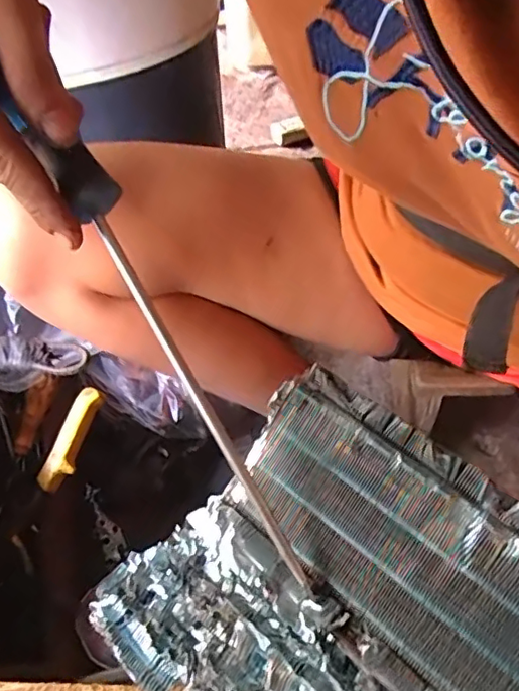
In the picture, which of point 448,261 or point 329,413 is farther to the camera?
point 448,261

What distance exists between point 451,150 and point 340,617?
0.679 ft

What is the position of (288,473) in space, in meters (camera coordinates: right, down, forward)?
(0.014, 0.062, 0.267)

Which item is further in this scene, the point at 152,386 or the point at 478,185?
the point at 152,386

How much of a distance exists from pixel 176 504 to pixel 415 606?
0.416 meters

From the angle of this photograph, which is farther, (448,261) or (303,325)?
(303,325)

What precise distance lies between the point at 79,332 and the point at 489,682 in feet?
1.084

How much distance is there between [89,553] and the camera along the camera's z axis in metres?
0.566

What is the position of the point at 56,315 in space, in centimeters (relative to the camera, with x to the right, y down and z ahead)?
(-14.7, -2.1, 40.1)

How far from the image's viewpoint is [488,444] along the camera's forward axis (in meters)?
0.714

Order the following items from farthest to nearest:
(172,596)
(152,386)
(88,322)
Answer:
(152,386) → (88,322) → (172,596)

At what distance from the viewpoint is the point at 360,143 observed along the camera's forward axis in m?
0.273

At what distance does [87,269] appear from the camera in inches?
15.27

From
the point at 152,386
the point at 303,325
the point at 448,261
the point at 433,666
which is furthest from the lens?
the point at 152,386

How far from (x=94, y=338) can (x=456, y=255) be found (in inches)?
10.10

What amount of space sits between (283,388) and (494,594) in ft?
0.414

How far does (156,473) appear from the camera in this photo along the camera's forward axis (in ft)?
2.010

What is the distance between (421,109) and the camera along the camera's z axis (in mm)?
250

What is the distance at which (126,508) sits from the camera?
23.35 inches

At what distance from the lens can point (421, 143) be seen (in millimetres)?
260

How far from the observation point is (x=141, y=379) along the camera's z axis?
24.31 inches

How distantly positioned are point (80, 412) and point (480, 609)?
0.399 meters

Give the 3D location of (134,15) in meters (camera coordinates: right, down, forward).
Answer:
(-0.121, -0.315, 0.558)
